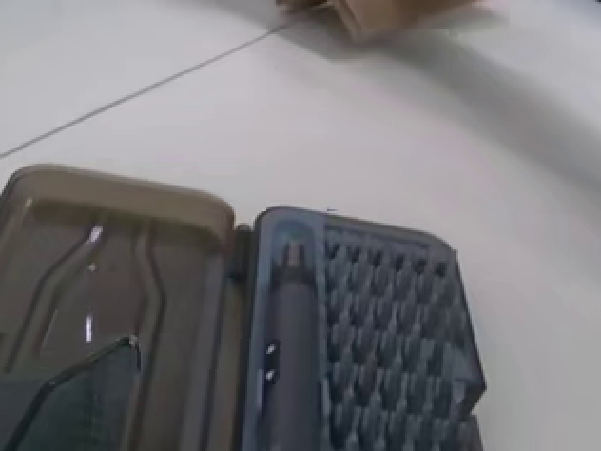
Operator: The surface at (297, 86) or the surface at (295, 396): which one is nearer the camera? Tell me briefly.
Robot: It's the surface at (295, 396).
Operator: The surface at (231, 297) or the surface at (421, 18): which one is nearer the camera? Tell me briefly.
Robot: It's the surface at (231, 297).
Operator: The surface at (179, 347) or the surface at (185, 40): which one is nearer the camera? Tell me briefly.
Robot: It's the surface at (179, 347).
Operator: Please determine how far apart the surface at (231, 297) and the surface at (297, 86) are. Tell me briefly.
Robot: Estimated: 18 cm.
